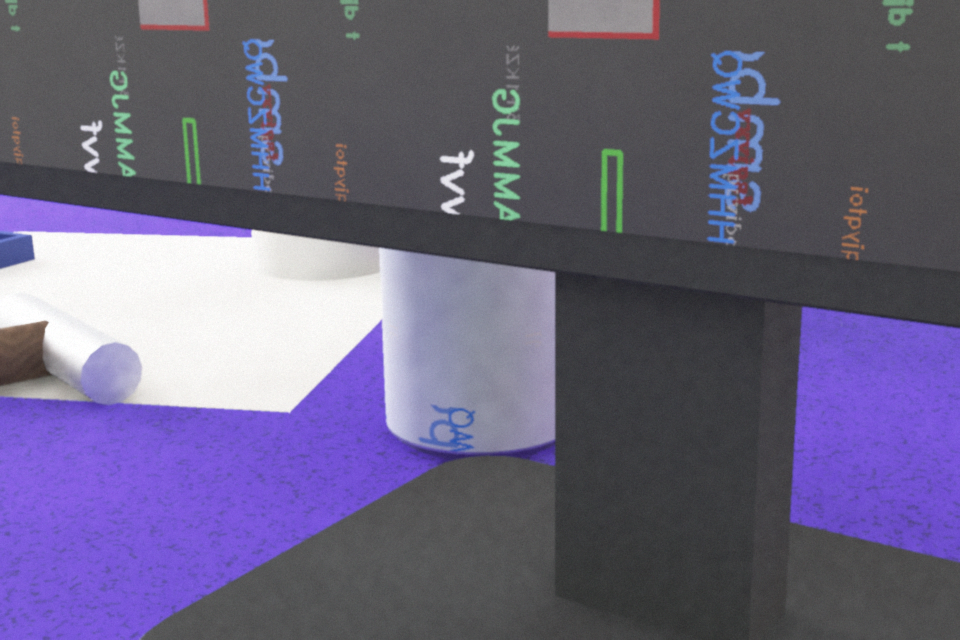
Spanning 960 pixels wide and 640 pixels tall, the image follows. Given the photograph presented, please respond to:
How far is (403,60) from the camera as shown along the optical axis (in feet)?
1.008

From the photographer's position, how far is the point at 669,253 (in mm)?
279

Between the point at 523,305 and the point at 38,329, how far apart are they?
0.234 m

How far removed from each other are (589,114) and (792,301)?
0.062m

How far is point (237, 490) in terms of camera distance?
430 mm

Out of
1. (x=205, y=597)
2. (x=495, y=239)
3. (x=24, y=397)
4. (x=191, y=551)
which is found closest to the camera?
(x=495, y=239)

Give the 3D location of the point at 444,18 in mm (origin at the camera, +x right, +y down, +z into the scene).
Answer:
(-9, -72, 297)

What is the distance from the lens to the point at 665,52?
26.8 cm

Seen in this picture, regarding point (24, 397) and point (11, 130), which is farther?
point (24, 397)

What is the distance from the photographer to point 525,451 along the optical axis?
1.480 feet

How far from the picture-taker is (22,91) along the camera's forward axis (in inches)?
15.51

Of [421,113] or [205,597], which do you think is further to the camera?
[205,597]

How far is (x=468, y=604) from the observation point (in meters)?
0.330

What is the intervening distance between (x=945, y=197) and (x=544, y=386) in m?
0.222

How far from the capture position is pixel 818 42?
24.9 centimetres

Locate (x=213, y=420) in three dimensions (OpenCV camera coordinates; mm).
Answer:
(-107, 40, 497)

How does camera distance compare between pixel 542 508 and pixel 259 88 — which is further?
pixel 542 508

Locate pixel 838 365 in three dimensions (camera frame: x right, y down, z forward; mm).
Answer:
(159, 20, 550)

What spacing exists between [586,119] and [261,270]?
47.5 centimetres

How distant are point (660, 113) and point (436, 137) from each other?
6.2 centimetres

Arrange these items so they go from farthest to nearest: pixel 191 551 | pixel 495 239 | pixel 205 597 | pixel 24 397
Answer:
pixel 24 397 > pixel 191 551 > pixel 205 597 > pixel 495 239

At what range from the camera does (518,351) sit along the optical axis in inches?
17.27

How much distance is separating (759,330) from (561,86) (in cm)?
7.2
